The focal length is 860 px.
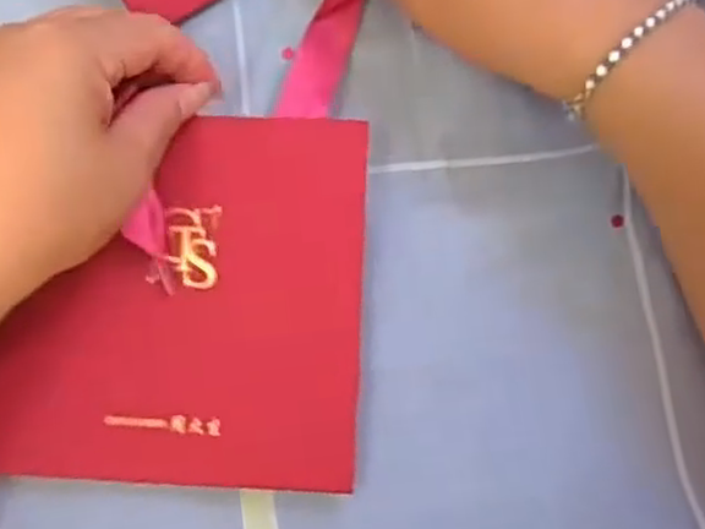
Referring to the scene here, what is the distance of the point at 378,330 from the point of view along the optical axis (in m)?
0.345

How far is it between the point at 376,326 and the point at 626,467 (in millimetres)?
110

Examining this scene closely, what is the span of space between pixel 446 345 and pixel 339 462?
0.066 m

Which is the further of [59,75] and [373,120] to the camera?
[373,120]

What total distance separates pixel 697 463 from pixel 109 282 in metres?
0.234

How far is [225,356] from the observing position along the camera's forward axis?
12.62 inches

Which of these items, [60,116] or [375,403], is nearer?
[60,116]

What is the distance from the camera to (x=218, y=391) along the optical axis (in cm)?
31.8

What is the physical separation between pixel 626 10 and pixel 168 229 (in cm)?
18.6

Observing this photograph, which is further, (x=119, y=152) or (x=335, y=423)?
(x=335, y=423)

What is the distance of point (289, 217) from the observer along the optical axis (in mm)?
330

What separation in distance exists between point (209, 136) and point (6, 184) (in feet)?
0.302

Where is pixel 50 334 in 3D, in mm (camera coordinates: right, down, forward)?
(-112, 26, 314)

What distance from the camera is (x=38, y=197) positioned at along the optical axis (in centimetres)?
26.0

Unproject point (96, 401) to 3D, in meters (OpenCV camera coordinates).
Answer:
(-0.095, 0.051, 0.314)

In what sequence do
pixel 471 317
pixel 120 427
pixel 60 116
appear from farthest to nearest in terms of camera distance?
pixel 471 317 → pixel 120 427 → pixel 60 116

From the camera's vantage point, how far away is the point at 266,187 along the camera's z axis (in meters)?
0.330

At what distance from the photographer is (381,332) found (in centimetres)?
34.5

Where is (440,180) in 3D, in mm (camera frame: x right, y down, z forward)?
(36, -35, 359)

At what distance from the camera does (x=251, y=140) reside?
331 millimetres

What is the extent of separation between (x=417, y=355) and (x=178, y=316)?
0.315 feet

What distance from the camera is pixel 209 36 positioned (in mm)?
369

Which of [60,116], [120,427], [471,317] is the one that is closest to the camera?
[60,116]
